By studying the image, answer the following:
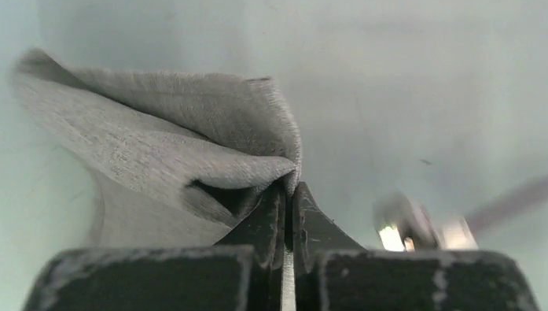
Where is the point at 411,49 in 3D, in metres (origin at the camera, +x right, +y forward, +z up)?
(0.147, 0.349, 0.113)

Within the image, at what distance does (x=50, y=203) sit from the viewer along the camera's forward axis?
12.14 inches

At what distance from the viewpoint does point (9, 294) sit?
0.310 meters

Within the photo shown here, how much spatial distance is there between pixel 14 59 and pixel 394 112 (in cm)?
35.2

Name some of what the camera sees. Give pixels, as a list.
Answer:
- napkin [165, 136]

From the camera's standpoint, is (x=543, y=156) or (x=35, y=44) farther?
(x=543, y=156)

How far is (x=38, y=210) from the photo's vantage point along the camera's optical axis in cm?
30.7

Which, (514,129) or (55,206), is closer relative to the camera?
(55,206)

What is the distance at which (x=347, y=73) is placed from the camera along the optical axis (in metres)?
0.340

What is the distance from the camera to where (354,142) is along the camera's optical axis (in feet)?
1.139

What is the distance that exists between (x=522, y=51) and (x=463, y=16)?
8.8 cm

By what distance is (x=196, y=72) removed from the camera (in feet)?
1.042

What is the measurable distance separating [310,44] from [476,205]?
0.264m

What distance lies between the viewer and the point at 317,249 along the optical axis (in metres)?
0.076

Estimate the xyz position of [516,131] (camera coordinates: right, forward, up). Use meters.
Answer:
(0.288, 0.379, 0.028)

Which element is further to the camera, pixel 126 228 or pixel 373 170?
pixel 373 170

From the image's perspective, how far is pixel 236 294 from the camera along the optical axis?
3.6 cm

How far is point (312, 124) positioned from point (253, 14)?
0.120 metres
